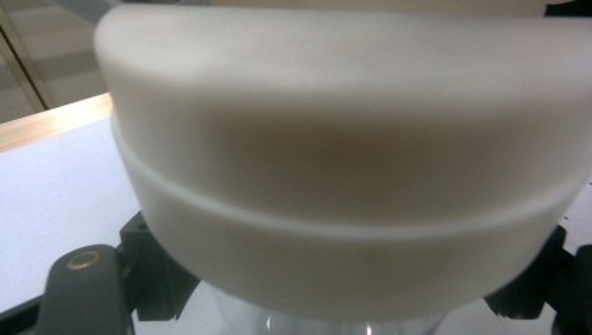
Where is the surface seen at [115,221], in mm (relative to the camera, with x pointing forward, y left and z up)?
(162, 97, -29)

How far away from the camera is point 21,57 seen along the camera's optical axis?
1015mm

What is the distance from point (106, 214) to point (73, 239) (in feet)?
0.064

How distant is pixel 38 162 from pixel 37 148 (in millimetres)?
19

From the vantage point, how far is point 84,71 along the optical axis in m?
1.172

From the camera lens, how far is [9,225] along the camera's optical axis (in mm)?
157

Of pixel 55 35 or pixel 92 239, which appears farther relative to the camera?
pixel 55 35

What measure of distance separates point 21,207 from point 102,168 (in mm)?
45

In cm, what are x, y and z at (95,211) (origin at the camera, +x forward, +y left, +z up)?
(16.7, 11.1, -2.4)

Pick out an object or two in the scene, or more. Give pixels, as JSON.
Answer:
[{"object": "broad white lid", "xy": [335, 159]}]

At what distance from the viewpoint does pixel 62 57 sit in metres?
1.101

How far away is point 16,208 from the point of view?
167 millimetres

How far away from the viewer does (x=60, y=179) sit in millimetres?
187

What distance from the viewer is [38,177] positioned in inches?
7.36

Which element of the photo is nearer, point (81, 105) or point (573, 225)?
point (573, 225)

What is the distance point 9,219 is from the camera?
16.0 cm

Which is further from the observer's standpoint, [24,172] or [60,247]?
[24,172]

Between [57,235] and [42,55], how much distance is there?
4.136 ft
